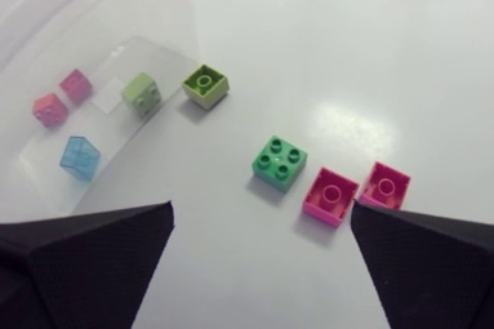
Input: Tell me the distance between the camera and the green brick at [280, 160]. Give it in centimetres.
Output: ~22.1 centimetres.
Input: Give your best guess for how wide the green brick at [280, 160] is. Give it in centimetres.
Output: ~3.3 centimetres.
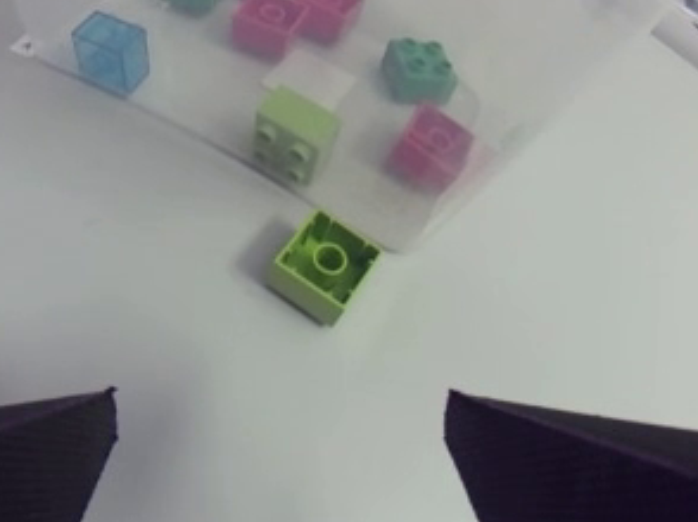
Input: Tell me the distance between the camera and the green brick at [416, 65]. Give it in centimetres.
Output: ~14.6 centimetres.
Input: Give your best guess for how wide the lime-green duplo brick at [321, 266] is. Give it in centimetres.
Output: ~3.3 centimetres.
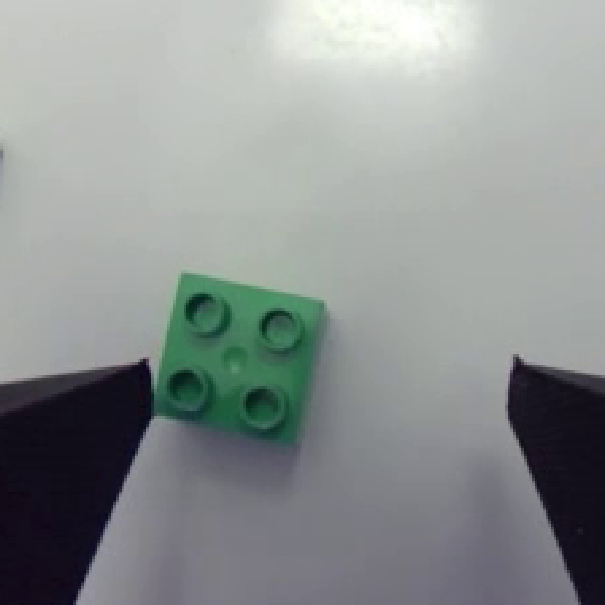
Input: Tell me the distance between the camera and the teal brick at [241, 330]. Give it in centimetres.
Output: ~12.5 centimetres.
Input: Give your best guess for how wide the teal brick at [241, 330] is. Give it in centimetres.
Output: ~3.2 centimetres.
